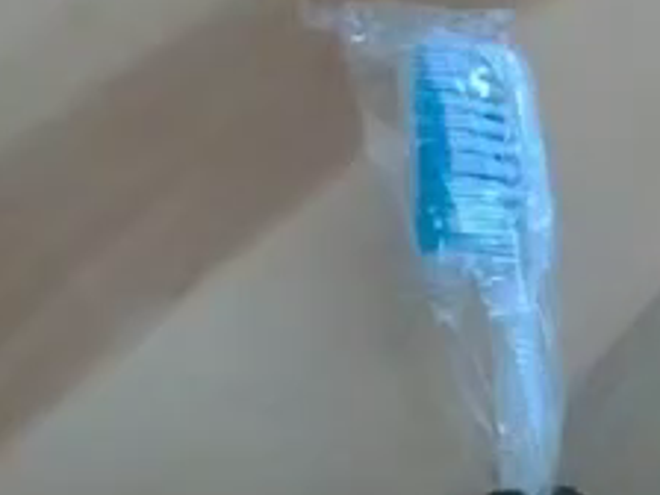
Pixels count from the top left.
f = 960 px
Q: If you stretched a string from the point at 69,346 straight to the wrapped blue toothbrush at 475,160, how long would it be? Give it in meters. A rough figure will do. Digits only.
A: 0.06
Q: depth of the wrapped blue toothbrush at 475,160
Give it in meters. A rough figure will do. Digits only.
A: 0.13
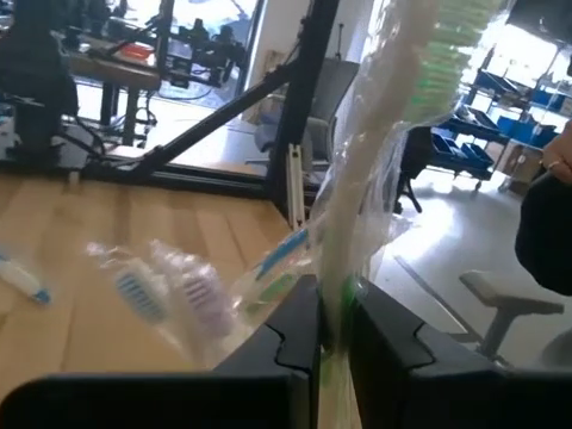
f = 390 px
Q: If you stretched a string from the point at 549,298 straight to the point at 532,219, how long would it be? Give it in meters. A rough figure will do. Digits only.
A: 0.30
Q: depth of the point at 70,187
Give it in meters. A rough figure will do. Digits only.
A: 0.53
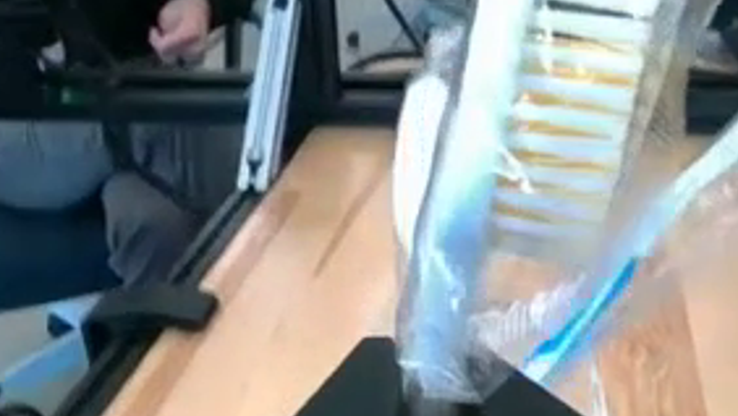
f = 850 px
Q: If you stretched a string from the wrapped white-bristled toothbrush at 509,121 straight to the point at 668,307, how long would it be? Give it in meters. A rough figure will do. Digits only.
A: 0.32
Q: depth of the point at 341,262
Give it in meters. A rough figure will do. Digits only.
A: 0.44
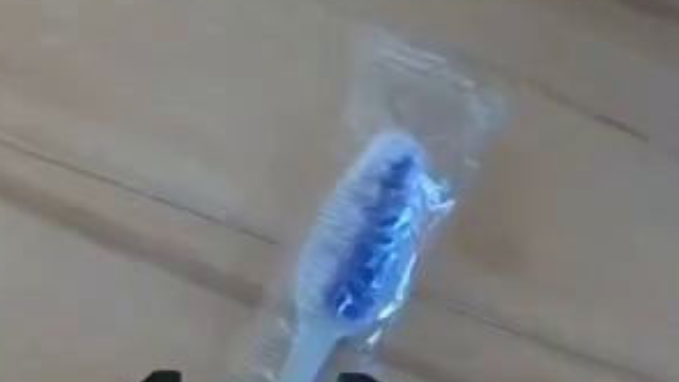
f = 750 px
Q: If you stretched a string from the point at 136,334 straight to the wrapped blue toothbrush at 339,307, how long would it be? Give it in meters. A rough figure will do. Digits only.
A: 0.03
Q: depth of the wrapped blue toothbrush at 339,307
Give it in meters. A rough figure will do. Digits only.
A: 0.12
